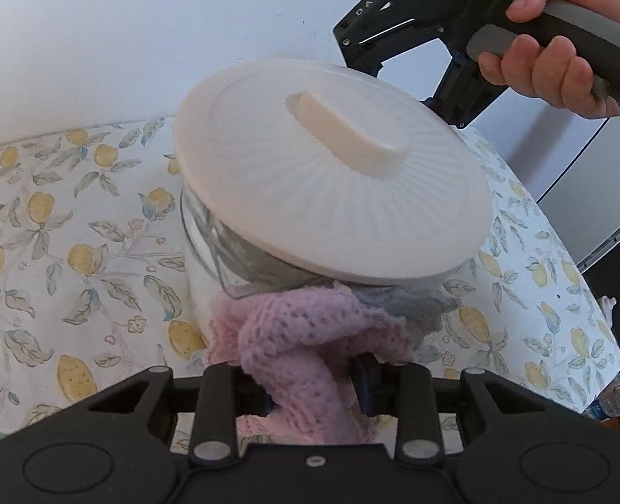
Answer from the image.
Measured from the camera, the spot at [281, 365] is 3.8 inches away.
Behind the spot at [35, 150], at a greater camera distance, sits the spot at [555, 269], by 3.9 inches.
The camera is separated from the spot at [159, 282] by 10.8 inches.
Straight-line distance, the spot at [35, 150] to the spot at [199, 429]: 16.9 inches.
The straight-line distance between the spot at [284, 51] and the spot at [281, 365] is 15.7 inches.
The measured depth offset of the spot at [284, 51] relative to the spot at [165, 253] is 3.7 inches.
